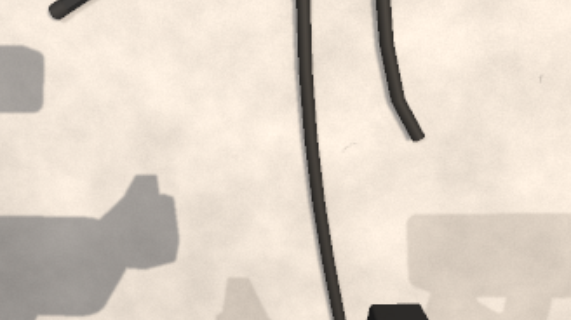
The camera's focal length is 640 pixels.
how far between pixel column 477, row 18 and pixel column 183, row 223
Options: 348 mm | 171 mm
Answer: 171 mm
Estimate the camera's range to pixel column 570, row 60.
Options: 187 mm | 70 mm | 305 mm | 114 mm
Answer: 305 mm
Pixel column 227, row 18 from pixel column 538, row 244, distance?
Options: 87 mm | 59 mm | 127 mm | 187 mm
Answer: 187 mm
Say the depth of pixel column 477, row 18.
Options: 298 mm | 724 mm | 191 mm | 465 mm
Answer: 298 mm
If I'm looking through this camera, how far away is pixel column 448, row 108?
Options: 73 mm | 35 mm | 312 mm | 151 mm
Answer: 312 mm
